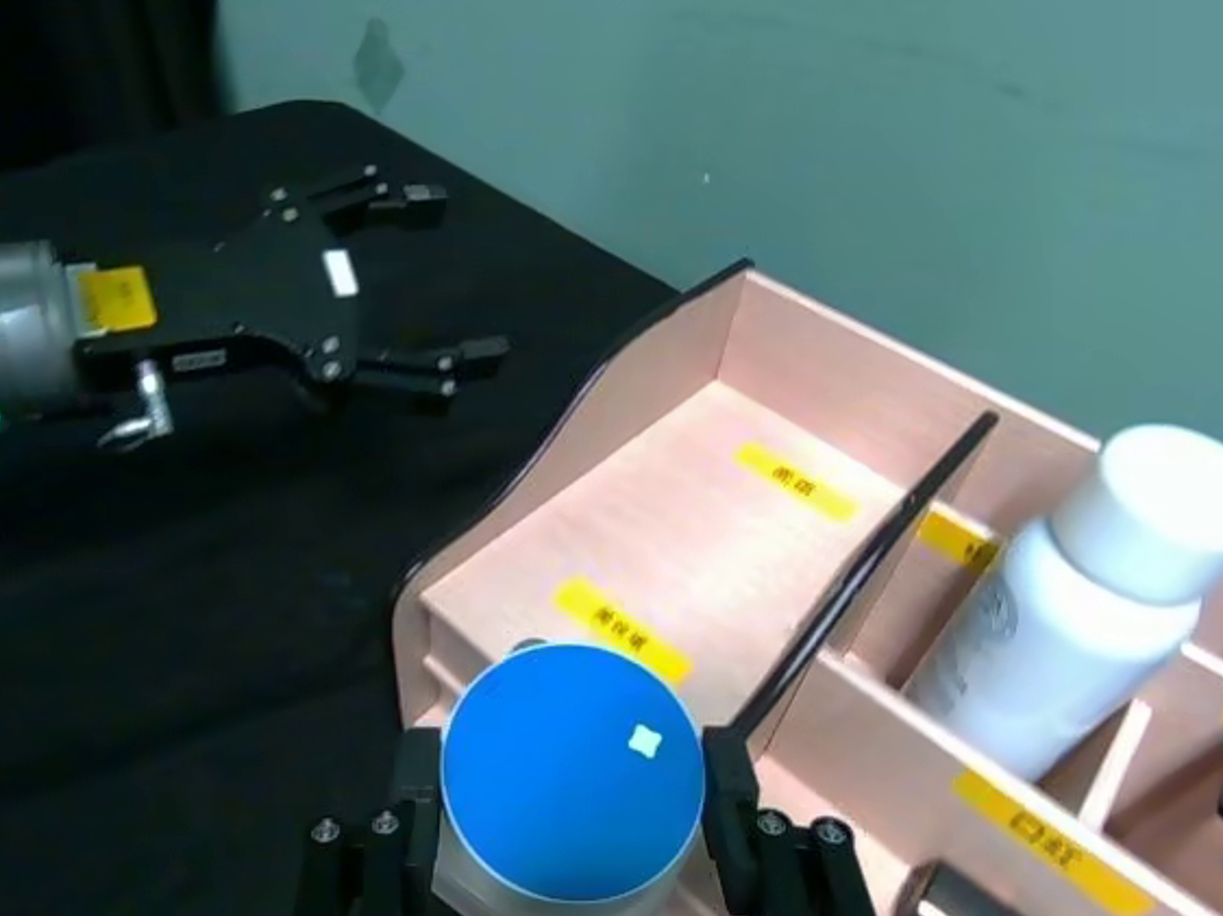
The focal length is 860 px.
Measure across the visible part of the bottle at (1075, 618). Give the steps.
Actual size ≈ 9.9 cm
Edge pixels: (973, 745), (1218, 442)
Size in pixels = √((1218 − 973)² + (745 − 442)²) = 390 px
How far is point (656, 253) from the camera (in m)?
0.587
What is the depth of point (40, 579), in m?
0.377
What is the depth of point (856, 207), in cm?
46.7
